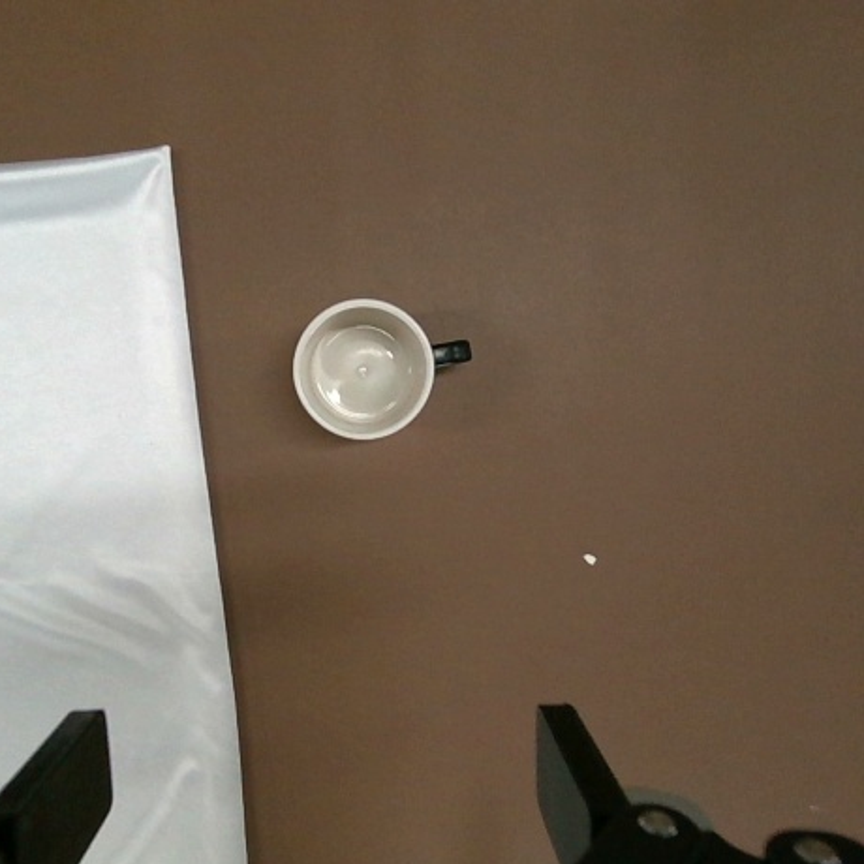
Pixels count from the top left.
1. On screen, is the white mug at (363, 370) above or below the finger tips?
Above.
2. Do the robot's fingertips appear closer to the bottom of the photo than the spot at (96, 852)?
No.
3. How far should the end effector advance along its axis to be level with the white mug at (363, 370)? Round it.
Approx. 41 centimeters.
